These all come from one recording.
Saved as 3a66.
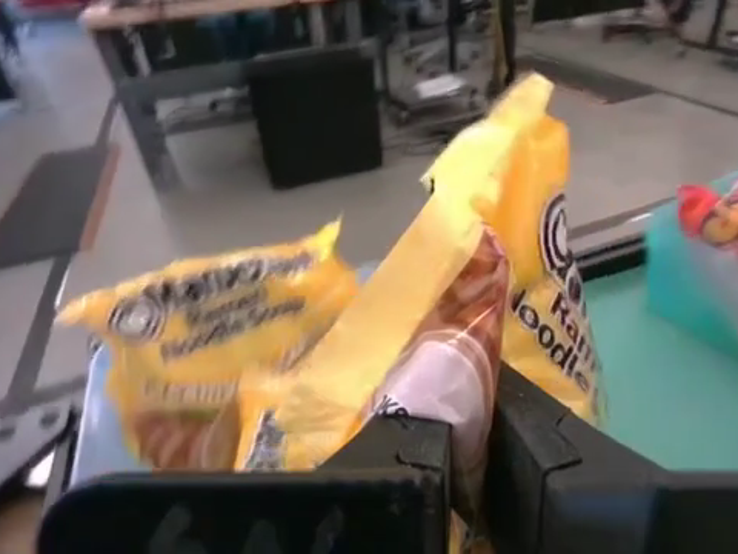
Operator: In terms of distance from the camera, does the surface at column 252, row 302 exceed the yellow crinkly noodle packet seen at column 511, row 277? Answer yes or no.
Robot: Yes
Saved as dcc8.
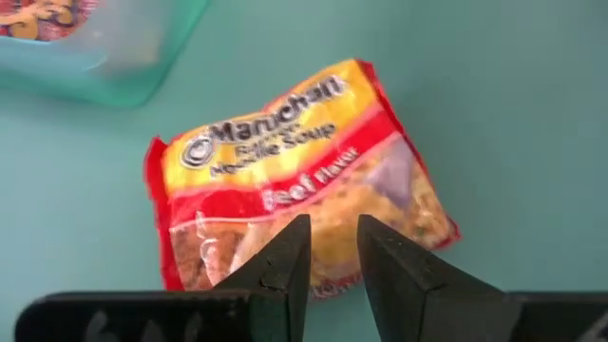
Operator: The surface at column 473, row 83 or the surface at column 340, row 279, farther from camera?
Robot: The surface at column 473, row 83
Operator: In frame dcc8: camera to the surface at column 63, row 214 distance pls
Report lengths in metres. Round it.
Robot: 0.2 meters
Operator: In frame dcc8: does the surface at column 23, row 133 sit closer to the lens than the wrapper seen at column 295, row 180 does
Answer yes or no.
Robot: No
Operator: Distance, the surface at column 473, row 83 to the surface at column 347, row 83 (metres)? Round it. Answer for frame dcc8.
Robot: 0.1 meters
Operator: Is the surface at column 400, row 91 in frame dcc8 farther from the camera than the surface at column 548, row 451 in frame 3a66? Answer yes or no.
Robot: Yes
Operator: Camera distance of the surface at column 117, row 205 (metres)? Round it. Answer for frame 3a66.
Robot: 2.8 meters
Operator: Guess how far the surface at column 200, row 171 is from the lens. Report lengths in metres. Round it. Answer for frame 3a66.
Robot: 3.0 meters
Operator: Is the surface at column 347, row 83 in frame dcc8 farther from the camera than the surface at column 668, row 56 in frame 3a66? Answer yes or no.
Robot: No
